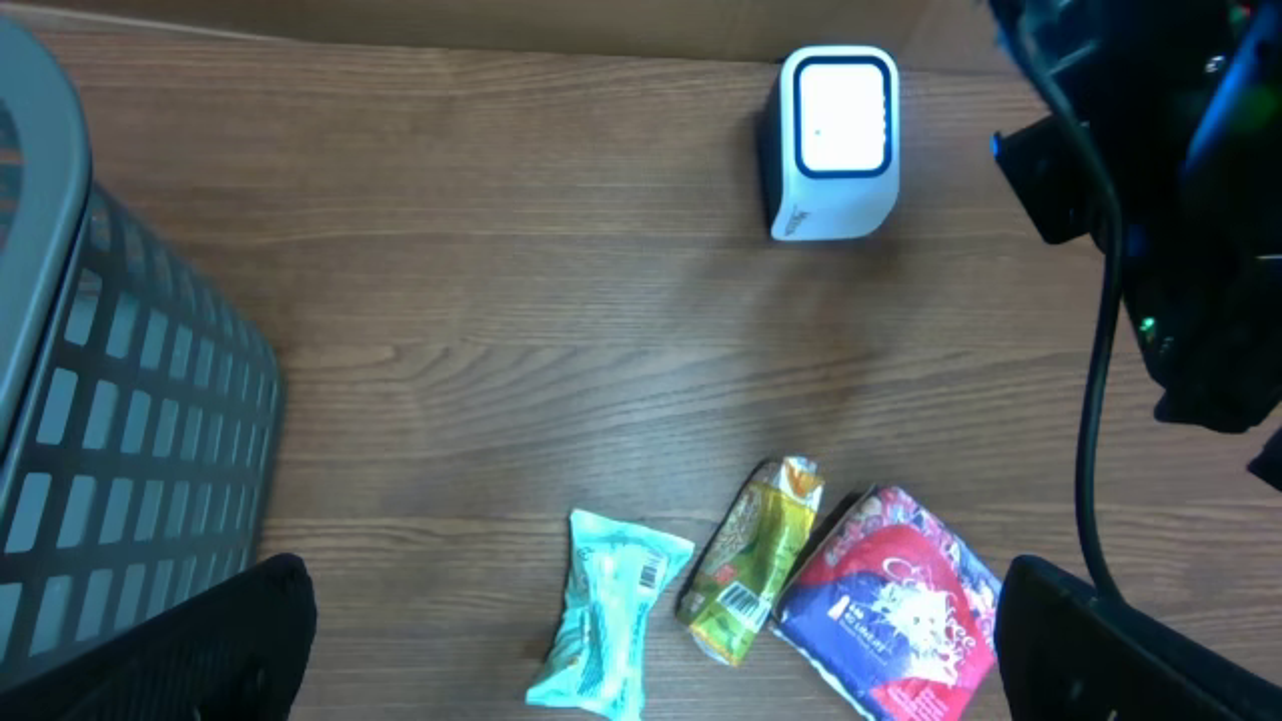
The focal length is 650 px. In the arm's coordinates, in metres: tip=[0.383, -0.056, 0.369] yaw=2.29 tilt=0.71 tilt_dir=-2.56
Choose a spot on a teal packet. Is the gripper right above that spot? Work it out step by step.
Teal packet: at (609, 615)
Going straight down, the gripper lands at: (582, 538)
Gap right in the picture ≈ 0.018 m
Gap up in the picture ≈ -0.048 m
Picture right, in the arm's axes = (cos(yaw), sin(yaw)) = (cos(2.29), sin(2.29)) = (-0.659, 0.752)
Picture up, in the arm's axes = (-sin(yaw), cos(yaw)) = (-0.752, -0.659)
Move = gap right × picture right + gap up × picture up = 0.018 × (-0.659, 0.752) + (-0.048) × (-0.752, -0.659) = (0.024, 0.045) m
Target = tip + move = (0.383, -0.056) + (0.024, 0.045) = (0.407, -0.011) m
Distance to move = √(0.024² + 0.045²) = 0.051 m
Lined up (within 0.02 m)? 0.051 ≥ 0.02, so no
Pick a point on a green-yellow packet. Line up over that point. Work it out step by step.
Green-yellow packet: at (752, 561)
Going straight down, the gripper lands at: (582, 538)
Gap right in the picture ≈ 0.108 m
Gap up in the picture ≈ -0.013 m
Picture right, in the arm's axes = (cos(yaw), sin(yaw)) = (cos(2.29), sin(2.29)) = (-0.659, 0.752)
Picture up, in the arm's axes = (-sin(yaw), cos(yaw)) = (-0.752, -0.659)
Move = gap right × picture right + gap up × picture up = 0.108 × (-0.659, 0.752) + (-0.013) × (-0.752, -0.659) = (-0.061, 0.090) m
Target = tip + move = (0.383, -0.056) + (-0.061, 0.090) = (0.322, 0.034) m
Distance to move = √((-0.061)² + 0.090²) = 0.109 m
Lined up before moving (within 0.02 m)? 0.109 ≥ 0.02, so no
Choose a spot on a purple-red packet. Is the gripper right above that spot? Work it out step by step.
Purple-red packet: at (894, 599)
Going straight down, the gripper lands at: (582, 538)
Gap right in the picture ≈ 0.195 m
Gap up in the picture ≈ -0.035 m
Picture right, in the arm's axes = (cos(yaw), sin(yaw)) = (cos(2.29), sin(2.29)) = (-0.659, 0.752)
Picture up, in the arm's axes = (-sin(yaw), cos(yaw)) = (-0.752, -0.659)
Move = gap right × picture right + gap up × picture up = 0.195 × (-0.659, 0.752) + (-0.035) × (-0.752, -0.659) = (-0.102, 0.170) m
Target = tip + move = (0.383, -0.056) + (-0.102, 0.170) = (0.281, 0.114) m
Distance to move = √((-0.102)² + 0.170²) = 0.198 m
Lined up (within 0.02 m)? 0.198 ≥ 0.02, so no
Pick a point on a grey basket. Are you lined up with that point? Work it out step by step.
Grey basket: at (101, 401)
Going straight down, the gripper lands at: (582, 538)
Gap right in the picture ≈ -0.192 m
Gap up in the picture ≈ 0.052 m
Picture right, in the arm's axes = (cos(yaw), sin(yaw)) = (cos(2.29), sin(2.29)) = (-0.659, 0.752)
Picture up, in the arm's axes = (-sin(yaw), cos(yaw)) = (-0.752, -0.659)
Move = gap right × picture right + gap up × picture up = -0.192 × (-0.659, 0.752) + 0.052 × (-0.752, -0.659) = (0.087, -0.179) m
Target = tip + move = (0.383, -0.056) + (0.087, -0.179) = (0.470, -0.235) m
Distance to move = √(0.087² + (-0.179)²) = 0.199 m
Lined up (within 0.02 m)? 0.199 ≥ 0.02, so no
